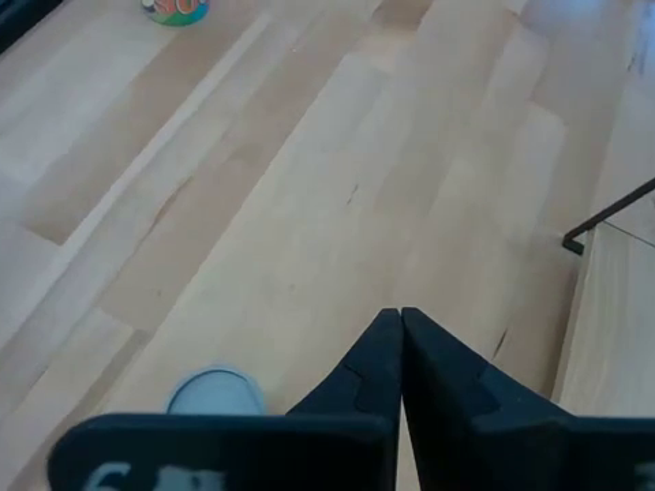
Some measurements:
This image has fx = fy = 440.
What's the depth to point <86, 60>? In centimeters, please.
Looks like 39.4 cm.

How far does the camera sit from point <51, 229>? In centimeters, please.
Maybe 33.7 cm.

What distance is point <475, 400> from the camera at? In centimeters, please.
The camera is 6.1 cm from point <475, 400>.

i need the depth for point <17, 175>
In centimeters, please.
34.9 cm.

